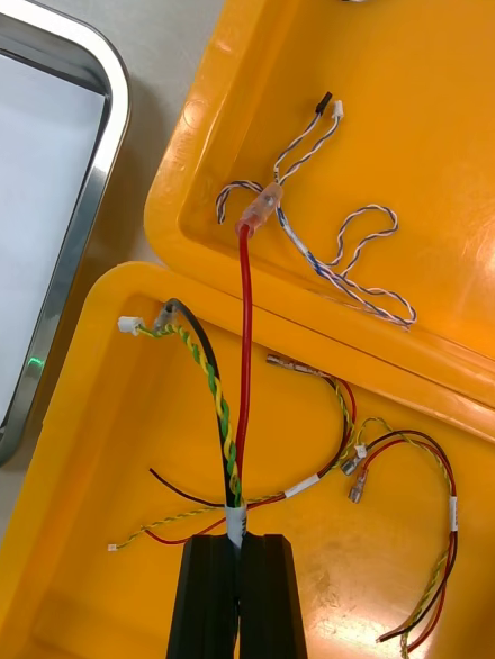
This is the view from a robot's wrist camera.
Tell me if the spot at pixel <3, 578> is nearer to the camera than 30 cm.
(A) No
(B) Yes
(B)
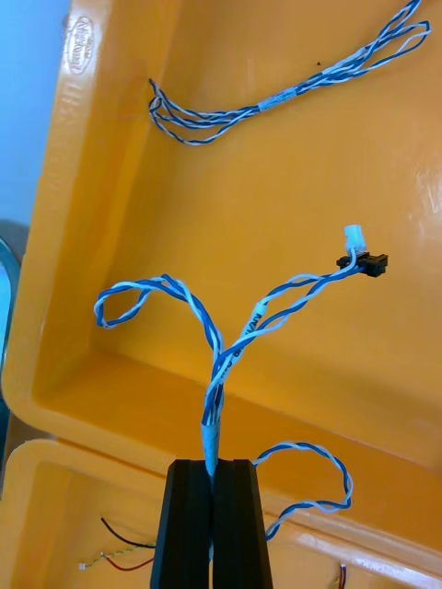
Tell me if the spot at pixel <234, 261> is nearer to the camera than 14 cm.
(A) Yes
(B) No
(B)
